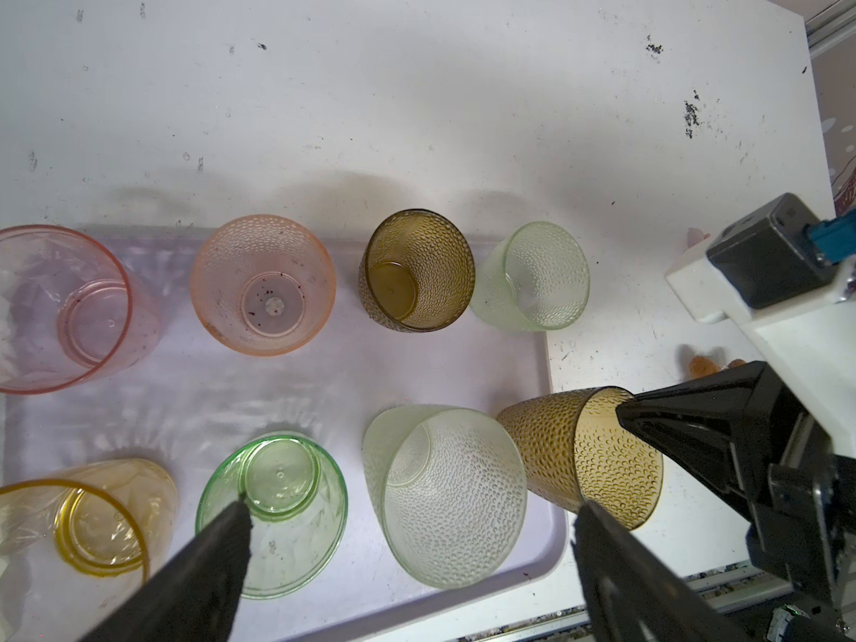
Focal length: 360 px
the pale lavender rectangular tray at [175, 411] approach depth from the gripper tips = 130mm.
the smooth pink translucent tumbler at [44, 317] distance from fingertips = 260mm.
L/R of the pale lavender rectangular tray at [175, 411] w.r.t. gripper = Left.
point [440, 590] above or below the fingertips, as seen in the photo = Below.
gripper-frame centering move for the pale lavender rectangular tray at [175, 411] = Left: 156mm; down: 77mm.
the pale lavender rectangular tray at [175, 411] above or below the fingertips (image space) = Above.
